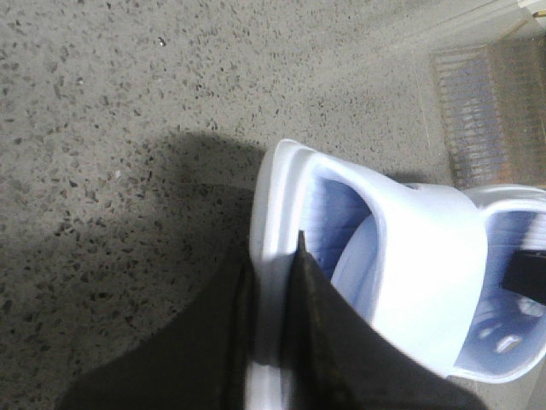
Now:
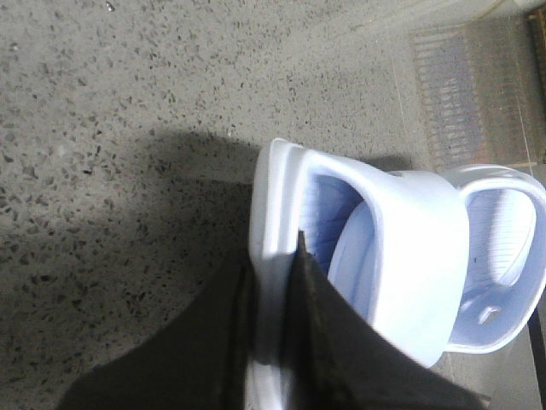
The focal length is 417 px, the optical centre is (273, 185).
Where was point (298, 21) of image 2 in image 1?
[329, 50]
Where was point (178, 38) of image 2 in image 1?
[221, 69]
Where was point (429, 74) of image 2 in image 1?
[450, 94]
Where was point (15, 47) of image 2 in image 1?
[80, 82]
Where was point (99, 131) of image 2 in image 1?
[151, 159]
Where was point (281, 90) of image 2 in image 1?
[313, 115]
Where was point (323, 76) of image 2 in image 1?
[352, 101]
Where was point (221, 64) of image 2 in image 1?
[258, 92]
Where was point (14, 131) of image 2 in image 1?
[79, 159]
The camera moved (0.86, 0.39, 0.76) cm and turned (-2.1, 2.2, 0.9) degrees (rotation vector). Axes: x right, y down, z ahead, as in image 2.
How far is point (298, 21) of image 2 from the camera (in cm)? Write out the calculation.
In image 1: (329, 50)
Lens distortion: small
Without the rotation = (329, 50) rotated by (2.1, -2.2, -0.9) degrees = (311, 33)
Shift in x = 311 − 298 = 13 px
Pixels from centre = 311 − 273 = 38 px
Depth = (focal length × move right − pixels from centre × move ahead) / shift = (417 × 0.86 − 38 × 0.76) / 13 = (358.62 − 28.88) / 13 = 329.74 / 13 = 25.4 cm
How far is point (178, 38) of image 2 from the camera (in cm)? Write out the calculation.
In image 1: (221, 69)
Lens distortion: small
Without the rotation = (221, 69) rotated by (2.1, -2.2, -0.9) degrees = (202, 53)
Shift in x = 202 − 178 = 24 px
Pixels from centre = 202 − 273 = -71 px
Depth = (focal length × move right − pixels from centre × move ahead) / shift = (417 × 0.86 − (-71) × 0.76) / 24 = (358.62 − (-53.96)) / 24 = 412.58 / 24 = 17.2 cm
